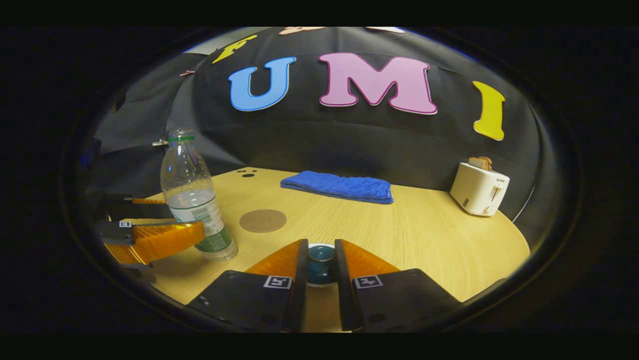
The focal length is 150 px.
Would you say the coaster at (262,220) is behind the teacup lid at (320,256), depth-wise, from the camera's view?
yes
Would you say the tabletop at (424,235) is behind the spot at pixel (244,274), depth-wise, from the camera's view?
yes
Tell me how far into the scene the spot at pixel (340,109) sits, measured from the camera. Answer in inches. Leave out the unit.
16.6
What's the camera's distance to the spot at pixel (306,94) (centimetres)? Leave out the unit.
41.0
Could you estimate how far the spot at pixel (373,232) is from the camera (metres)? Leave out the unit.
0.268
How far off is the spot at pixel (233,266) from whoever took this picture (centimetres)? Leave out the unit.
16.0
